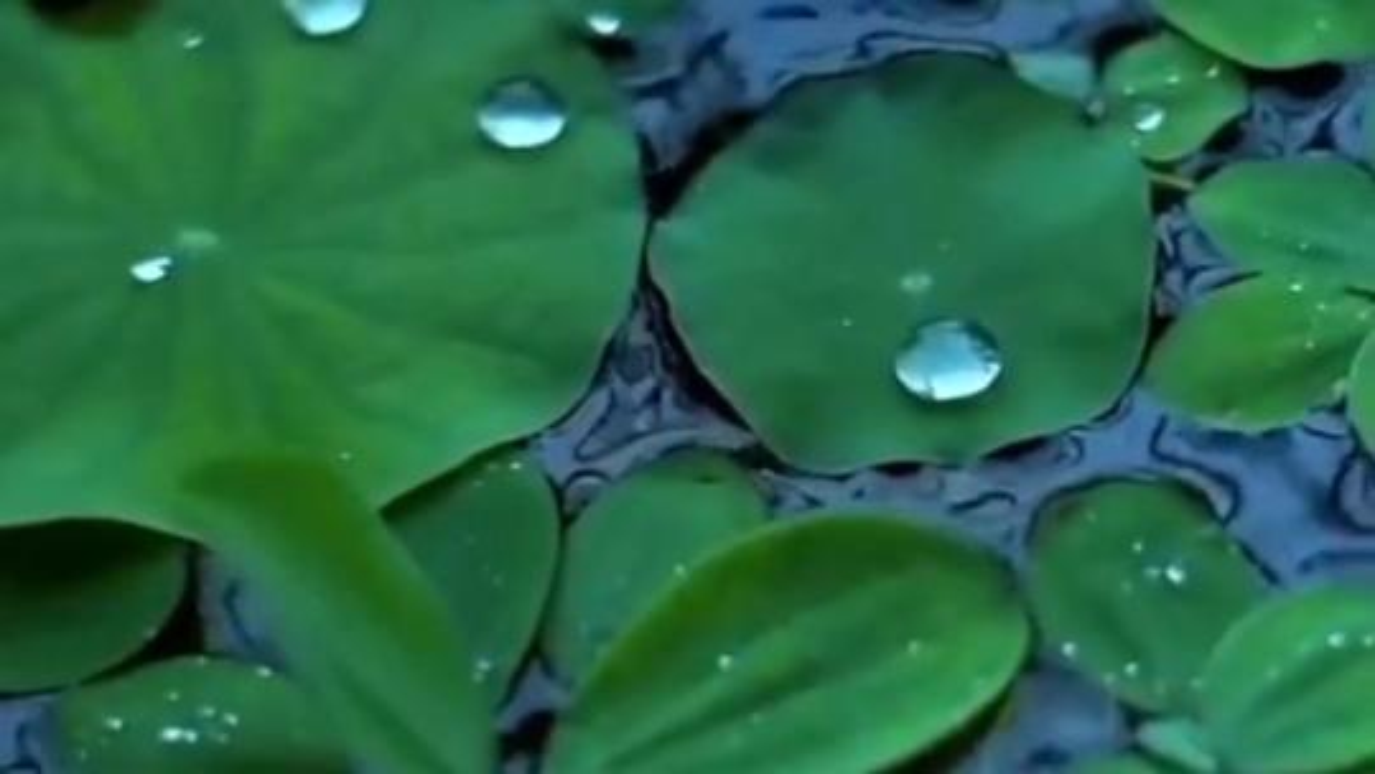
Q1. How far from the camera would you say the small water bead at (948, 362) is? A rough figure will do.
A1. 0.65 m

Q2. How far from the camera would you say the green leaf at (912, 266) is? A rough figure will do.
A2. 0.66 m

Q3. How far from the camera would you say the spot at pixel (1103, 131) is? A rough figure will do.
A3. 0.67 m

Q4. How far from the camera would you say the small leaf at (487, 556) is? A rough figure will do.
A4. 0.63 m

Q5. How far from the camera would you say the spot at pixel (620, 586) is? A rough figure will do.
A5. 0.63 m

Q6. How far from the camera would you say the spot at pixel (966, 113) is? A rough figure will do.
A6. 0.67 m

